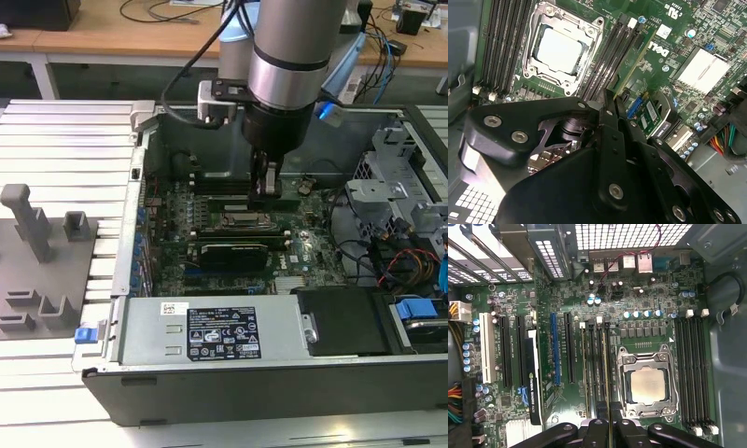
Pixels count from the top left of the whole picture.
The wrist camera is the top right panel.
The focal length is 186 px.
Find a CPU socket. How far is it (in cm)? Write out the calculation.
Location: (562, 48)
Edges: (551, 83), (570, 13)
Size in the image = √((570 - 551)² + (83 - 13)²) = 73 px
Real size ≈ 8.4 cm
Distance = focal length · real size / size in the image = 186 · 8.4 / 73 = 21.4 cm
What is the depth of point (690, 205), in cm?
8.9
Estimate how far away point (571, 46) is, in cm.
20.5
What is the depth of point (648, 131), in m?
0.189
